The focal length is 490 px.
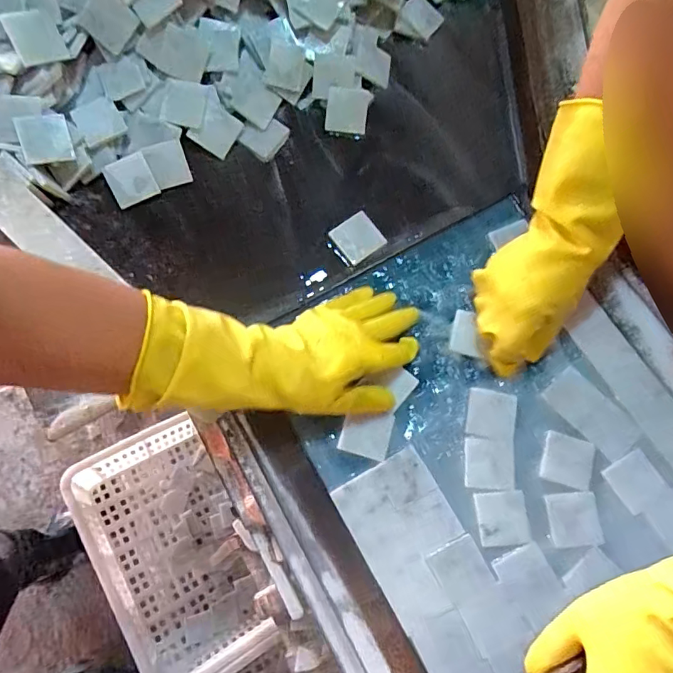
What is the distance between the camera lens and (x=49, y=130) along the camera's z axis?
0.523 meters

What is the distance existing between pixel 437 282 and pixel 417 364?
0.101 meters

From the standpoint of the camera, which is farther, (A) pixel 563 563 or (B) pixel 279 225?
(B) pixel 279 225

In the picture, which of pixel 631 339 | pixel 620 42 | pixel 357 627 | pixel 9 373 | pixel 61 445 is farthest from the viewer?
pixel 61 445

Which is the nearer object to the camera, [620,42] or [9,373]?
[9,373]

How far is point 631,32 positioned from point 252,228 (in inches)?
15.64

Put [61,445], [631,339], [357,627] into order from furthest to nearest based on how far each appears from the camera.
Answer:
[61,445], [631,339], [357,627]

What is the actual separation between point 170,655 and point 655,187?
1083mm

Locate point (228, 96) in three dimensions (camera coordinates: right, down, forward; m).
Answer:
(-0.127, -0.283, 0.582)

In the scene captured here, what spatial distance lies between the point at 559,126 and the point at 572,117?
12mm

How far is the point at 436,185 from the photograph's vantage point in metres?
0.587

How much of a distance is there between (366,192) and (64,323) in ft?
1.210

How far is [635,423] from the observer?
0.505 metres

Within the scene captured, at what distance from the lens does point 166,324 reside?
1.272 feet

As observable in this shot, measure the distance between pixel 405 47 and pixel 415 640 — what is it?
650 mm

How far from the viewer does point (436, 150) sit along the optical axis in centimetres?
59.6

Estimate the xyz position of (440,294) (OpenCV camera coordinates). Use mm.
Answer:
(118, -47, 563)

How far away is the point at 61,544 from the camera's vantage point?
111.5 cm

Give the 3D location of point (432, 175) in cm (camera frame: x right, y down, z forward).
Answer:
(11.4, -19.1, 59.0)

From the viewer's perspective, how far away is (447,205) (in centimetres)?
58.5

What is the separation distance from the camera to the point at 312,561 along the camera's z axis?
0.486 metres

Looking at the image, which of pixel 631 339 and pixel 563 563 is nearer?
pixel 563 563

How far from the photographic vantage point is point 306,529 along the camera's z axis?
19.41 inches
